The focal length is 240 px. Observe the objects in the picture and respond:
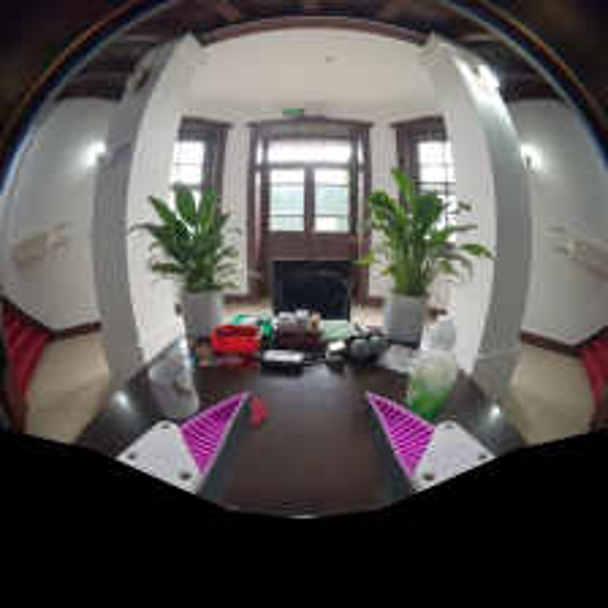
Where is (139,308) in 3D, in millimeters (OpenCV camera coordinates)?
(-1010, 33, 1185)

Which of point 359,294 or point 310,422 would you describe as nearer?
point 310,422

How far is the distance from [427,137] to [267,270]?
3.413m

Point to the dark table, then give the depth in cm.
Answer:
(299,422), 40.7 cm

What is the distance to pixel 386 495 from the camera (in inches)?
9.21

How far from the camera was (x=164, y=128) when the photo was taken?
1.046 meters

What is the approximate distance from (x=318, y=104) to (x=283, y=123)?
0.654 metres

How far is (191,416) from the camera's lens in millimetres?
386

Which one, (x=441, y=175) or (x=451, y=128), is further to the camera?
(x=441, y=175)

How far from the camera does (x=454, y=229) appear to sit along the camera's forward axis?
574mm

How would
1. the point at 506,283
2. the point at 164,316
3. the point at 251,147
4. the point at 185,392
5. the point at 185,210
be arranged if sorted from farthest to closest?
1. the point at 251,147
2. the point at 164,316
3. the point at 506,283
4. the point at 185,210
5. the point at 185,392

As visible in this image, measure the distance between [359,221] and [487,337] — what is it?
2.838 meters

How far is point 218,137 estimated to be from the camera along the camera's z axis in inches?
111.27

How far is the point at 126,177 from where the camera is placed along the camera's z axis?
0.907 meters

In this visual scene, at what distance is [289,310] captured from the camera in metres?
1.233

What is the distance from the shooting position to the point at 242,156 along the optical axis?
301.9cm

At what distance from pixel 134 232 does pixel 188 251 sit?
0.824 m

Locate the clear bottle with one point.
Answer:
(438, 359)

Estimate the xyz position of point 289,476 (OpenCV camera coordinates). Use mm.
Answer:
(-25, 260, 283)
